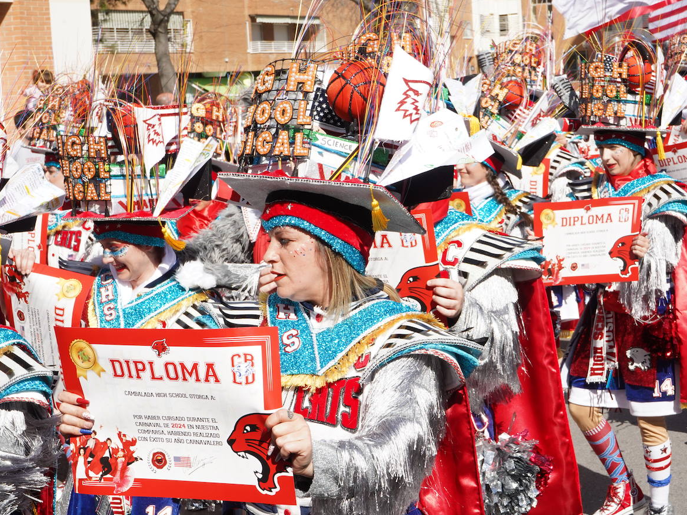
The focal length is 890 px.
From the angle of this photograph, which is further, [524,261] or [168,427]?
[524,261]

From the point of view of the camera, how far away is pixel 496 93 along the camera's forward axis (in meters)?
6.54

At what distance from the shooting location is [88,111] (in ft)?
16.6

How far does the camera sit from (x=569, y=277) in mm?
4450

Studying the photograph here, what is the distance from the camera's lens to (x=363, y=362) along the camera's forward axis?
247 centimetres

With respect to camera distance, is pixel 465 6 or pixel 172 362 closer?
pixel 172 362

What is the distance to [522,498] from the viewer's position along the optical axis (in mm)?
3419

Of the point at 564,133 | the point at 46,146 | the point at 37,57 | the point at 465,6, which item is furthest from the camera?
the point at 37,57

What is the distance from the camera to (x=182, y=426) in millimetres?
2174

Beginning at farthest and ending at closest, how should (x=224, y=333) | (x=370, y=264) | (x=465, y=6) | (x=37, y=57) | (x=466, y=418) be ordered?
1. (x=37, y=57)
2. (x=465, y=6)
3. (x=370, y=264)
4. (x=466, y=418)
5. (x=224, y=333)

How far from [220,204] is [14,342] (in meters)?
2.71

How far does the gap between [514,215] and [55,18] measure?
14014mm

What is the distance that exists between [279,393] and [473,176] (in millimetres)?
2750

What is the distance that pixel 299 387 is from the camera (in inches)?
97.8

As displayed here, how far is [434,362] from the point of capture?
8.24 feet

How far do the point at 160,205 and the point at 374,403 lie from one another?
5.54ft

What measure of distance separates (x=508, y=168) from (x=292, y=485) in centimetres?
313

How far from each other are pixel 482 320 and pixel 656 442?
1.69m

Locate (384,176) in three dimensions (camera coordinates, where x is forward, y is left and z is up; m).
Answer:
(2.89, -0.13, 0.26)

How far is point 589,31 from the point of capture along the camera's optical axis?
10.5 meters

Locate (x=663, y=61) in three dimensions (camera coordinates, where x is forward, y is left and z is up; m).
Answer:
(6.07, -2.19, 1.35)

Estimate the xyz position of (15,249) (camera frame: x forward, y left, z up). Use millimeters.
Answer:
(4090, 1491, 35)
